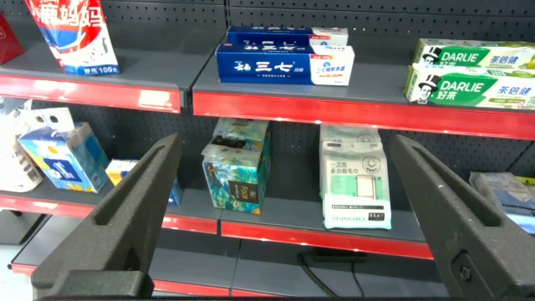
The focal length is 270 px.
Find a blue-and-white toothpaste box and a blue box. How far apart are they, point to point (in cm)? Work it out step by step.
Blue-and-white toothpaste box: pixel (244, 34), depth: about 52.2 cm
Blue box: pixel (68, 154), depth: about 69.2 cm
Gap across the image: about 52.2 cm
Depth gap = 69.2 - 52.2 = 17.0 cm
Straight-line distance = sqrt(gap across the image^2 + depth gap^2) = sqrt(52.2^2 + 17.0^2) = 54.9 cm
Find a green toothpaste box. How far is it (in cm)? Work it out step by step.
Location: (440, 84)
Edge pixels: (469, 106), (471, 67)
Apparent size = sqrt((471 - 469)^2 + (106 - 67)^2) = 39 px
Real size: about 5.9 cm
Depth = focal length * real size / apparent size = 270 * 5.9 / 39 = 40.8 cm
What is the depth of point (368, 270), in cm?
100.8
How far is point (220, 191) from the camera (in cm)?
70.2
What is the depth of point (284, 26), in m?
0.653
